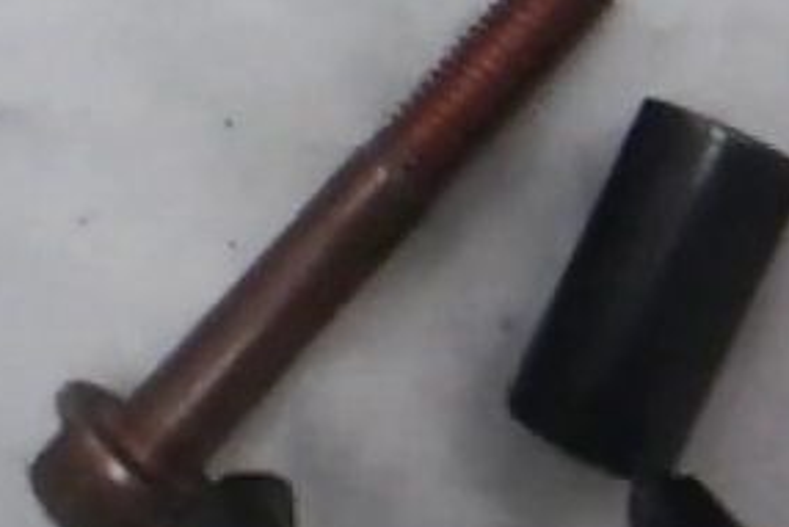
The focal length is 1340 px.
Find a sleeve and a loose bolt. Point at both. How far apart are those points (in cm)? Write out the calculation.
Sleeve: pixel (660, 291), depth: about 12.6 cm
Loose bolt: pixel (315, 246), depth: about 13.2 cm
Gap across the image: about 3.3 cm
Depth gap = 13.2 - 12.6 = 0.6 cm
Total distance = sqrt(gap across the image^2 + depth gap^2) = sqrt(3.3^2 + 0.6^2) = 3.4 cm
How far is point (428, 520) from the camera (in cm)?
14.2
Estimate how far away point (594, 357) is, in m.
0.127
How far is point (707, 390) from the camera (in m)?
0.130
